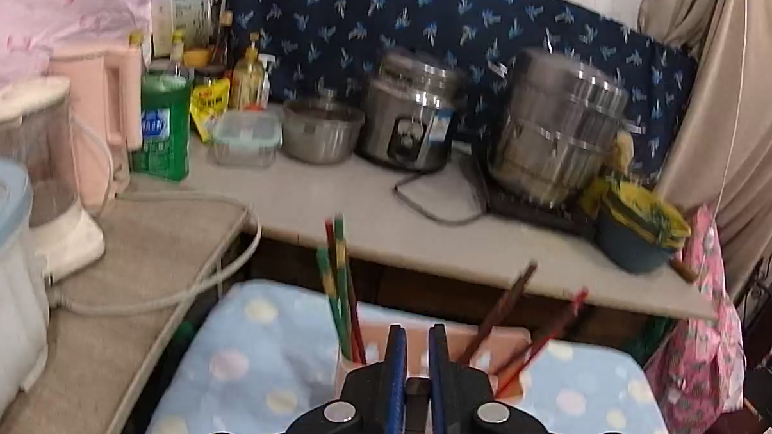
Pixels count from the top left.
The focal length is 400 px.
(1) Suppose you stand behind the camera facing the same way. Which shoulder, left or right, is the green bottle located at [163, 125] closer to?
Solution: left
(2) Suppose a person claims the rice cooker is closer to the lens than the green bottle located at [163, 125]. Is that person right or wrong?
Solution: wrong
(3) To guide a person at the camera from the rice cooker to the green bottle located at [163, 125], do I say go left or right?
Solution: left
